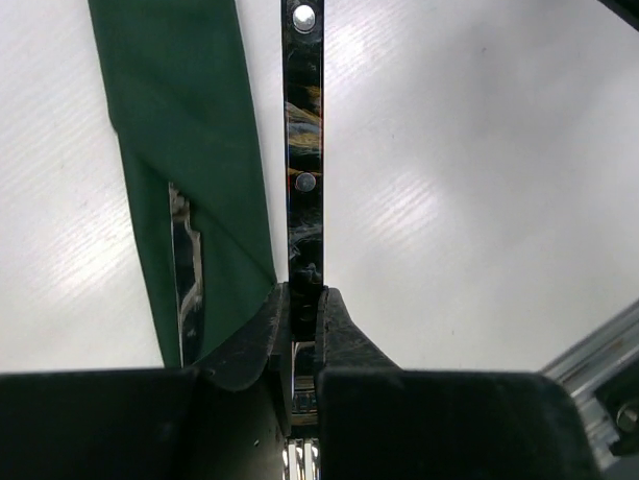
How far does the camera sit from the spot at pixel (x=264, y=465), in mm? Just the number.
68
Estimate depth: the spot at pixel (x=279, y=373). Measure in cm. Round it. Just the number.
8
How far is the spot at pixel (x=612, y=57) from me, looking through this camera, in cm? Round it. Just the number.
28
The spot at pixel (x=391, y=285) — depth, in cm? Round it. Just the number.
30
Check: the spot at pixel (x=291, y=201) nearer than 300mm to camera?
Yes.
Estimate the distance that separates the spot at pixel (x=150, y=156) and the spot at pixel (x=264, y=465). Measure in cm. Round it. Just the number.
21
